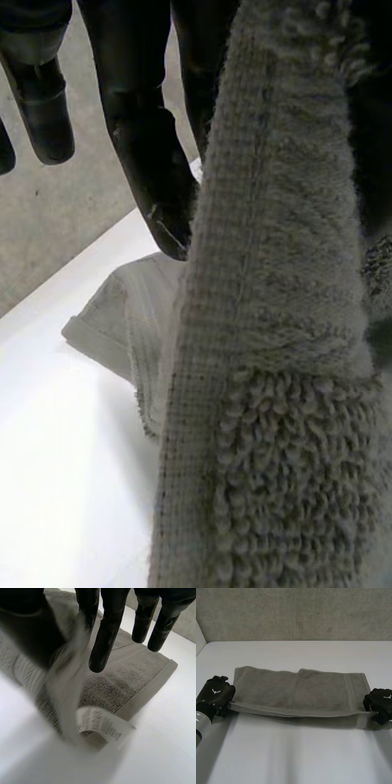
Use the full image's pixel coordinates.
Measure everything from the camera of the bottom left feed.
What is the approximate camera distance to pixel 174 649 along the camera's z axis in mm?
526

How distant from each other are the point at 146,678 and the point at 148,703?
0.079m

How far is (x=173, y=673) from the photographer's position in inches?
17.37

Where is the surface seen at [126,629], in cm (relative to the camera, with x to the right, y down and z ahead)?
(9.2, -18.6, 53.1)

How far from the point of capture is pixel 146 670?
1.377 feet

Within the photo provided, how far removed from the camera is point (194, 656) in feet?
1.742

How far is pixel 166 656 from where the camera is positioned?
1.591ft

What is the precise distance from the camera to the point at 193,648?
570 mm

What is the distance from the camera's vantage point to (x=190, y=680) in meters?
0.438

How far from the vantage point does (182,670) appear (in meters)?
0.458

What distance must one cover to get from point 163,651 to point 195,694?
0.161 meters

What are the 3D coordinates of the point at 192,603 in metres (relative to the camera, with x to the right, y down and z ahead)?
(0.329, -0.288, 0.567)
